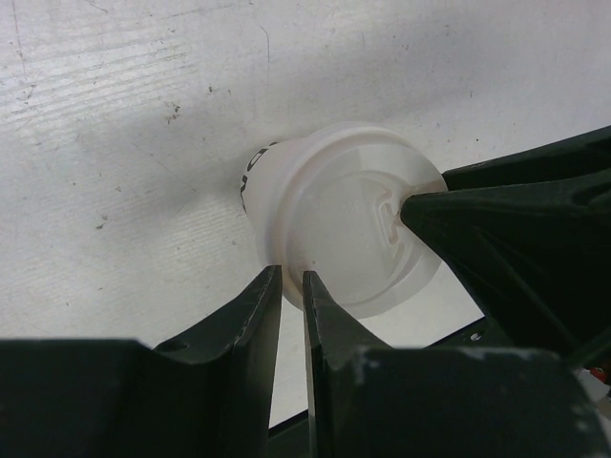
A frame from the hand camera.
Input: By how much should the gripper move forward to bring its tips level with the white lid seen at (345, 233)?
Output: 1.7 cm
Input: aim check on the white lid seen at (345, 233), tolerance 1 cm
A: No B: Yes
Output: A
